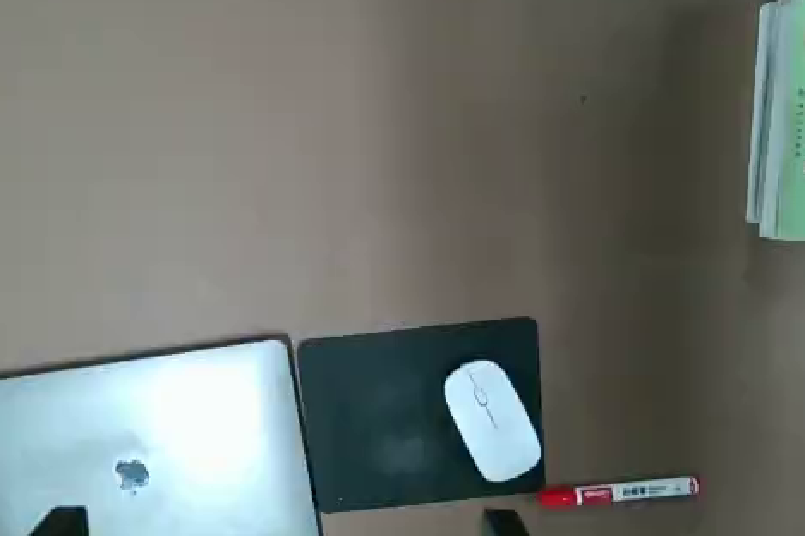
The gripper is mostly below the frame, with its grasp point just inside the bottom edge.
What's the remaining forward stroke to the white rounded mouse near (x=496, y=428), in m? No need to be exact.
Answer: 0.40 metres
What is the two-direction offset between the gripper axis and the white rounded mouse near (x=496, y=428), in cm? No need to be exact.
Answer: right by 15 centimetres, down by 11 centimetres
